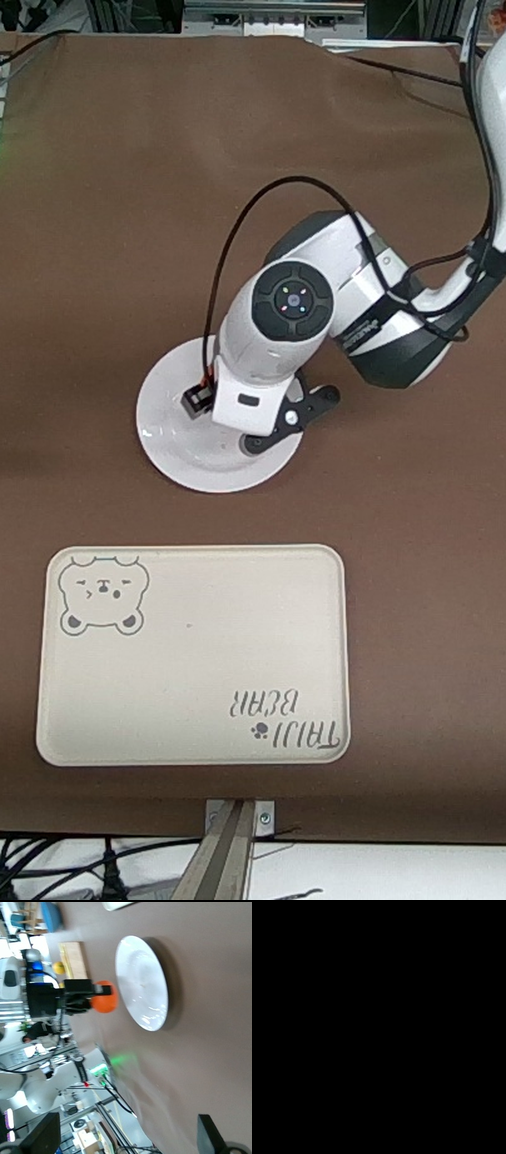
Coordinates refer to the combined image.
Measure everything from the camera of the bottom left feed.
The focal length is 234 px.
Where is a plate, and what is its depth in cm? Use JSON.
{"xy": [142, 983], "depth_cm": 58.8}
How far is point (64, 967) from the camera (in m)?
1.202
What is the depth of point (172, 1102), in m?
0.682
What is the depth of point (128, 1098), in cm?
106.5
